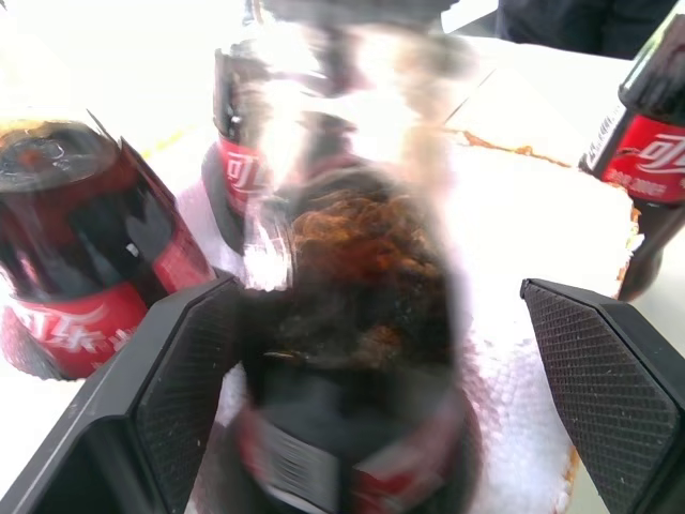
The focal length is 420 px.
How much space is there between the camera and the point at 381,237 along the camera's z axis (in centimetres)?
9.1

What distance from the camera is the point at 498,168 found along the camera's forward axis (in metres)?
0.163

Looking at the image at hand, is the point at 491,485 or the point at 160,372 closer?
the point at 160,372

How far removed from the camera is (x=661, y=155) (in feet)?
0.576

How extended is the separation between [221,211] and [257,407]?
123mm

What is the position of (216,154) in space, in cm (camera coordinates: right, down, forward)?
(-5.3, -4.4, 18.0)

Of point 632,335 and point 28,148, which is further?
point 28,148

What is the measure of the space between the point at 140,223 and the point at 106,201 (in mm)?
11

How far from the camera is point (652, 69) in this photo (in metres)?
0.168

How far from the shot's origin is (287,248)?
9.2cm

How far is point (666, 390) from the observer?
2.33 inches

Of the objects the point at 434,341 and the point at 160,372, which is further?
the point at 434,341

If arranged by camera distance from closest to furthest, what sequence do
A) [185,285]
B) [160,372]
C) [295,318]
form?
[160,372], [295,318], [185,285]

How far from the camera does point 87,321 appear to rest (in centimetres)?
11.5

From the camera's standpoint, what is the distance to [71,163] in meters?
0.099

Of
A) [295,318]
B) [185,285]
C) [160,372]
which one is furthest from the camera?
[185,285]

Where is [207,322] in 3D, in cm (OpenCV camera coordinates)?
(-2.5, 1.2, 7.9)

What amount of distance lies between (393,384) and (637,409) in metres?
0.040

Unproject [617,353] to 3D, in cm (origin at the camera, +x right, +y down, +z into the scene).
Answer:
(4.5, 1.6, 6.9)

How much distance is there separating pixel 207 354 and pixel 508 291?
0.084 metres

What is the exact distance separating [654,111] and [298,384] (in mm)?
182

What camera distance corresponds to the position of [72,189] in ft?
0.328

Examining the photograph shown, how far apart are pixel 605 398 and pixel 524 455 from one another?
35 mm
